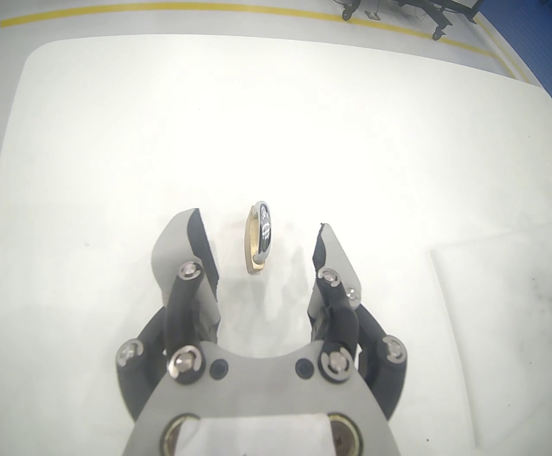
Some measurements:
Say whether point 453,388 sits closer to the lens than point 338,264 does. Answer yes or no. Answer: no
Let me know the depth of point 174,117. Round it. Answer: 8 inches
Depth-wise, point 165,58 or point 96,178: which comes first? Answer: point 96,178
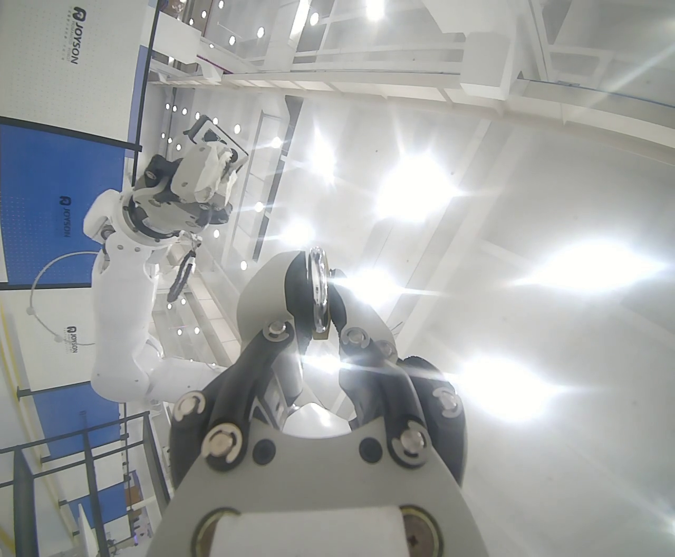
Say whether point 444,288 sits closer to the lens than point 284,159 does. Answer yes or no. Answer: yes
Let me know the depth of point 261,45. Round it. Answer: 204 inches
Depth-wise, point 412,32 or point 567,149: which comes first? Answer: point 567,149
